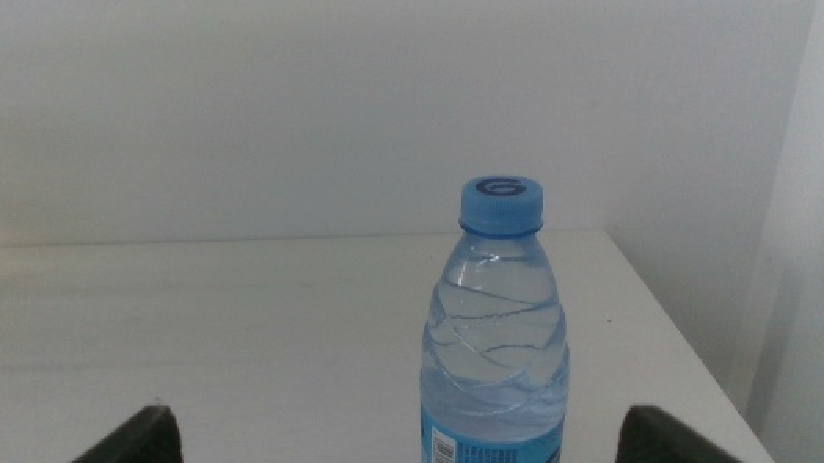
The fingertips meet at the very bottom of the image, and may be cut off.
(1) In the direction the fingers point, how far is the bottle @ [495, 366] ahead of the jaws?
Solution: 148 millimetres
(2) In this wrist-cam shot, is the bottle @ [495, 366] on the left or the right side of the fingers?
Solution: right
